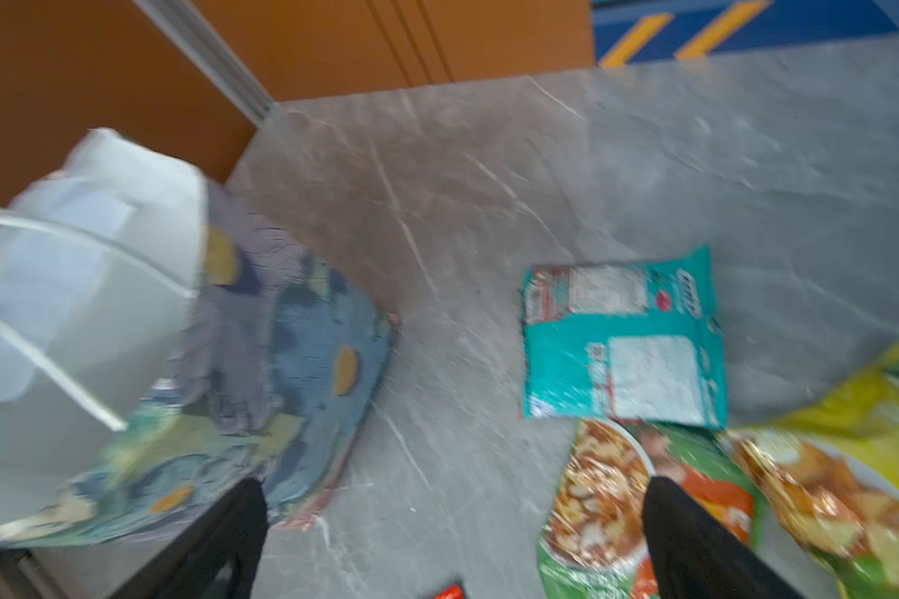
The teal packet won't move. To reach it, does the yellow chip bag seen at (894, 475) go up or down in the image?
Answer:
Up
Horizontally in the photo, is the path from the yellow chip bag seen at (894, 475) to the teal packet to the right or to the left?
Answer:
Left
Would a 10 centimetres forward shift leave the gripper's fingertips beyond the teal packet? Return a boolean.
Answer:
False
